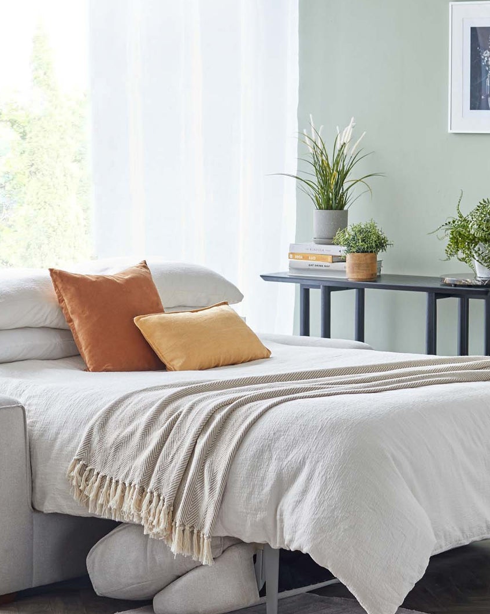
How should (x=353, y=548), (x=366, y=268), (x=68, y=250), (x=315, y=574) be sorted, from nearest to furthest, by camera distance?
(x=353, y=548) → (x=315, y=574) → (x=366, y=268) → (x=68, y=250)

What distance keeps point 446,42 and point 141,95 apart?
53.1 inches

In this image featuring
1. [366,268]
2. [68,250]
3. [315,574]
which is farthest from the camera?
[68,250]

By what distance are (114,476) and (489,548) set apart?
1520 mm

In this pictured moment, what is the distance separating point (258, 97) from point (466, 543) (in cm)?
307

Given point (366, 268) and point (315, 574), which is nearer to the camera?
point (315, 574)

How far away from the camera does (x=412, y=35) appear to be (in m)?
6.76

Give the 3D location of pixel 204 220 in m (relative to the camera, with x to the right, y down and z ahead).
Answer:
(-0.18, -0.38, 6.79)

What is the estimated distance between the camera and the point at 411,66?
678cm

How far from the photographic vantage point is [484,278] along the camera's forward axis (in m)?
6.24

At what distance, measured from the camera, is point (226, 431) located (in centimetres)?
422

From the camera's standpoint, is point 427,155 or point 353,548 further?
point 427,155

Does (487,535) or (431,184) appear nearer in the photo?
(487,535)

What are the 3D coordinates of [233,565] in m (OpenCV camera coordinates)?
(-0.03, 0.72, 4.26)

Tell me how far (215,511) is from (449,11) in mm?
3238

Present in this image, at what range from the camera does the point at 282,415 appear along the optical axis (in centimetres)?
417

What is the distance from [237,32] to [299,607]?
3.21 m

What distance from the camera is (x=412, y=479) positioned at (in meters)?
4.09

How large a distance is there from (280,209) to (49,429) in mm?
2747

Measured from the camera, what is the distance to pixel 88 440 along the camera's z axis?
4.44 m

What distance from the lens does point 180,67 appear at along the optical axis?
6683 millimetres

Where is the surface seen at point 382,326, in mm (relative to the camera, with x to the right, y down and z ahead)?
(621, 87, 6929)

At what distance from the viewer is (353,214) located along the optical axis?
7.03m
